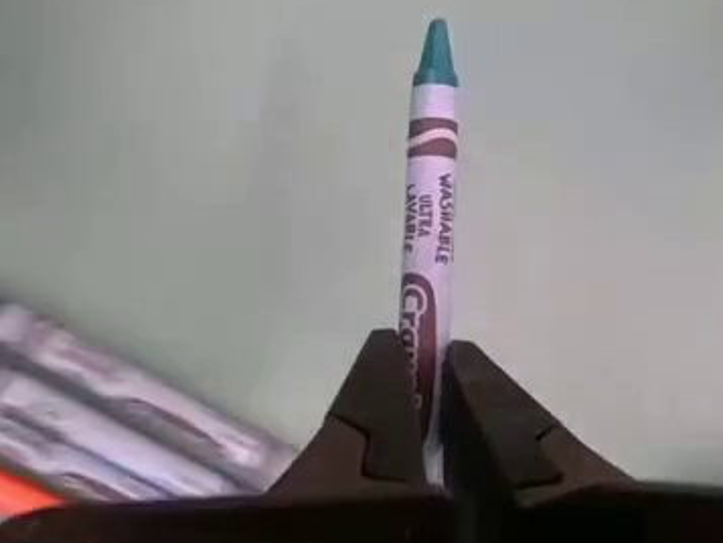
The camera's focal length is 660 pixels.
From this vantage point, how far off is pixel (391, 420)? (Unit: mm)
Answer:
roughly 76 mm
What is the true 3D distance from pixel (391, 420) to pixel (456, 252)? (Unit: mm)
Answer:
roughly 96 mm
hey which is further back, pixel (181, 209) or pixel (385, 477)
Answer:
pixel (181, 209)
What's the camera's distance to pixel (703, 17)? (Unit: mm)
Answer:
roughly 179 mm
